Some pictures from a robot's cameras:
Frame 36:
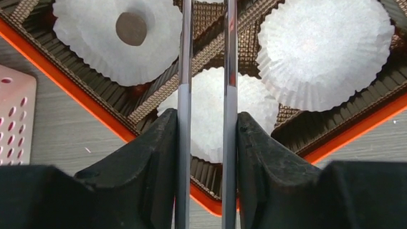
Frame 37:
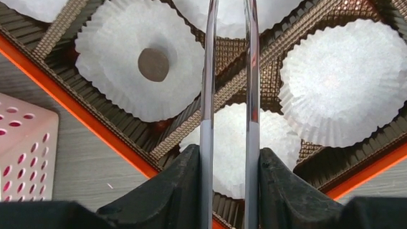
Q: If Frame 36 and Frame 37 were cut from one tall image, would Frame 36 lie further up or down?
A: down
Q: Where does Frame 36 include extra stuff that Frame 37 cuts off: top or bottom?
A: bottom
